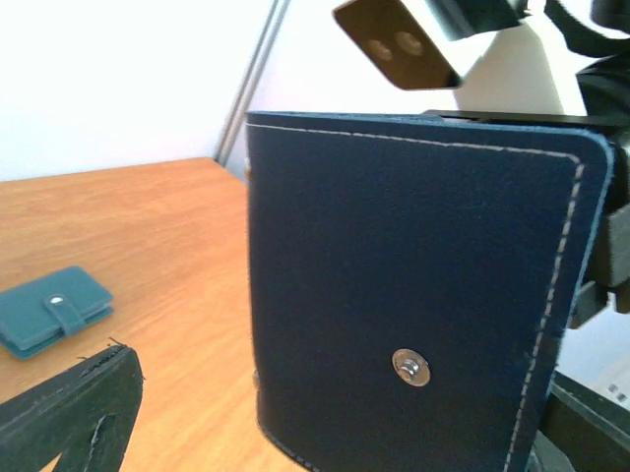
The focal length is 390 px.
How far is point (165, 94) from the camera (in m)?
0.686
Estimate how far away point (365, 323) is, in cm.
8.8
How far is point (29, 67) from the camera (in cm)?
48.2
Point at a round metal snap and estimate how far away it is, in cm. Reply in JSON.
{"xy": [411, 369], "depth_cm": 8.4}
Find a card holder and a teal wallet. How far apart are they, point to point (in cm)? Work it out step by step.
Card holder: at (420, 245), depth: about 7.5 cm
Teal wallet: at (44, 310), depth: about 38.8 cm
Gap across the image: about 30.3 cm
Depth gap = 38.8 - 7.5 = 31.3 cm
Straight-line distance = sqrt(gap across the image^2 + depth gap^2) = sqrt(30.3^2 + 31.3^2) = 43.6 cm
